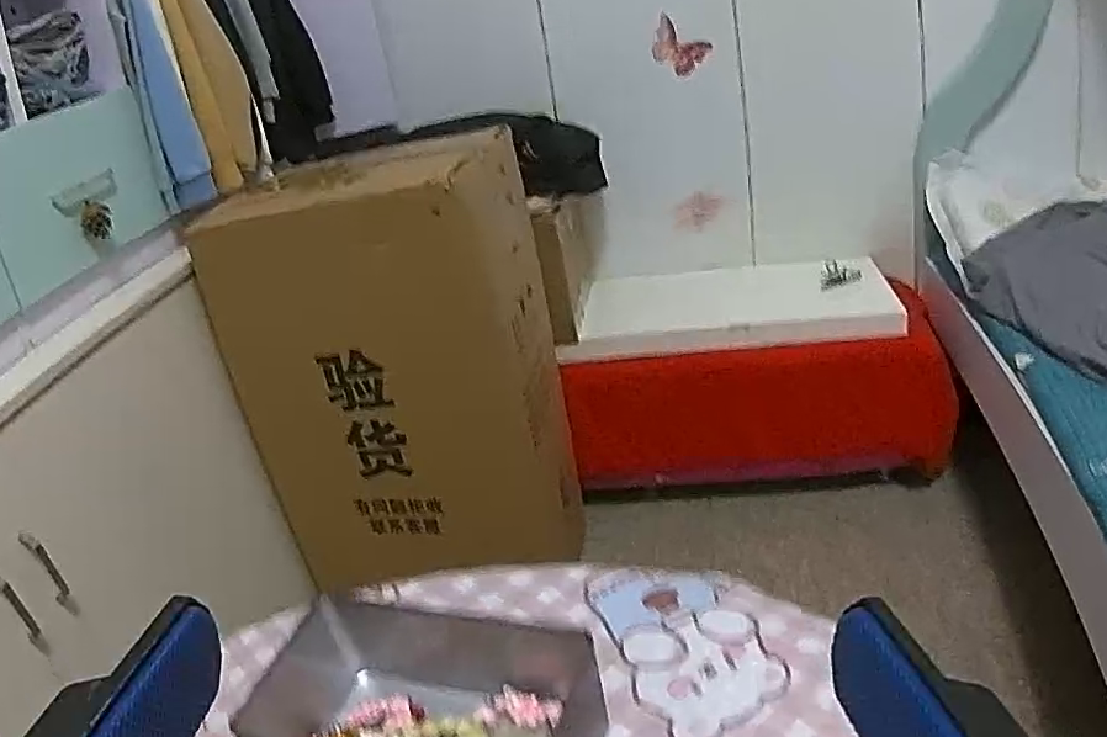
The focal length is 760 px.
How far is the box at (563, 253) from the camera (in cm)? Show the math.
Real size ≈ 28.0 cm
Opposite edges: (563, 197), (563, 344)
Apparent size = 344 - 197 = 147 px
Depth = focal length · real size / apparent size = 760 · 28.0 / 147 = 144.8 cm
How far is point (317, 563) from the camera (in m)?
1.308
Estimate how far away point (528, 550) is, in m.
1.217
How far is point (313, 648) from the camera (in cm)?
35.7
